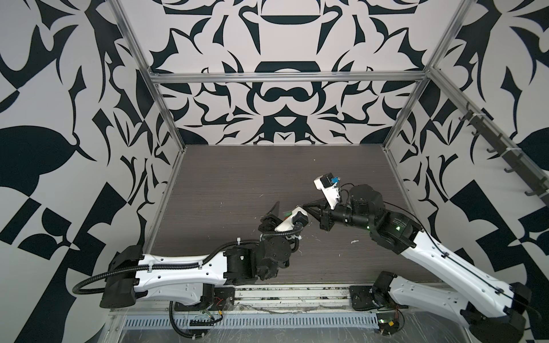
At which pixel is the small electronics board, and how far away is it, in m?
(388, 323), 0.710 m
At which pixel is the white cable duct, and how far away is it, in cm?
(148, 320), 71.4 cm
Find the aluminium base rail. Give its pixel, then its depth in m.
(247, 297), 0.763 m
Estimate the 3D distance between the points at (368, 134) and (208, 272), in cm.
109.0
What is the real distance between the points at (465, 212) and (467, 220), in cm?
2.7
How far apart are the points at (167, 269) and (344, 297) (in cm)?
61.6
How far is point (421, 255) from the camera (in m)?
0.453
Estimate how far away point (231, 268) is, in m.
0.490
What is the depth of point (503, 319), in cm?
39.1
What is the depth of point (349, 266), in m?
0.824
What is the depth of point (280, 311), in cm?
72.9
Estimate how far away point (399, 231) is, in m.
0.478
